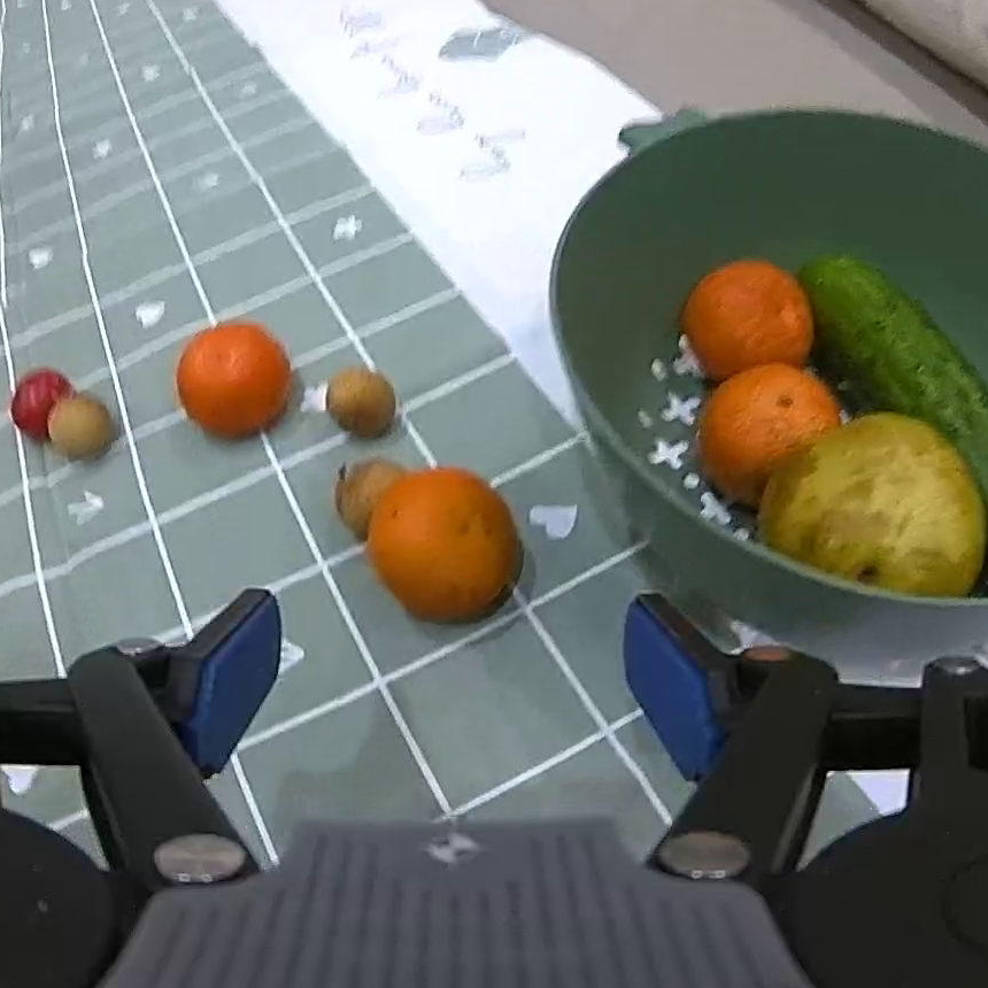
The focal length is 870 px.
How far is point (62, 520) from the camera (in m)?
0.298
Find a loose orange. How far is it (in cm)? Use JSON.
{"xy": [446, 546], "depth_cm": 23.5}
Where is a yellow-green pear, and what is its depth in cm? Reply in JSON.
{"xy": [871, 506], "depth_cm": 18.6}
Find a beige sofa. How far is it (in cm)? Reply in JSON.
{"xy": [699, 12], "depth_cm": 49.6}
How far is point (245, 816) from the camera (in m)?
0.219
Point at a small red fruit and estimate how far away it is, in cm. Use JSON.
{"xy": [38, 399], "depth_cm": 31.7}
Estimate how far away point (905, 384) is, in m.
0.240
